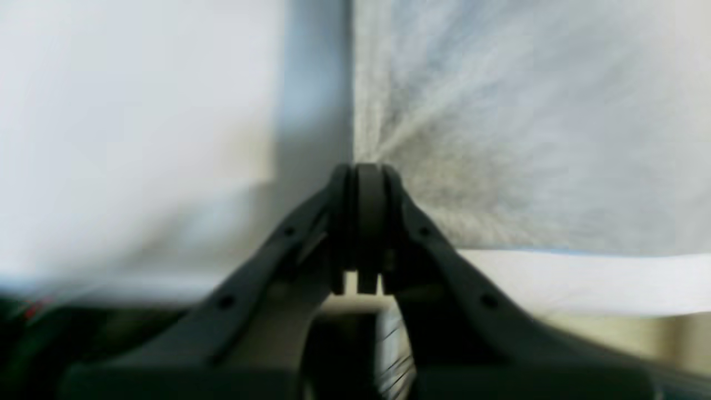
**Question:** Give me the range from the camera to the point at (383, 224). Give it in inches.
**Answer:** about 3.6 inches

**Question:** Which is further off, the point at (20, 189) or the point at (283, 289)?
**Answer:** the point at (20, 189)

**Question:** For this image, determine the depth of the point at (191, 244). Give it in inches.
**Answer:** about 5.6 inches

**Question:** Work out how far the point at (217, 45) is from the camera's viewpoint. Give it in inches.
**Answer:** about 5.4 inches

**Question:** How far away does the point at (205, 80) sit from the point where this was shot, in inches?
**Answer:** about 5.4 inches

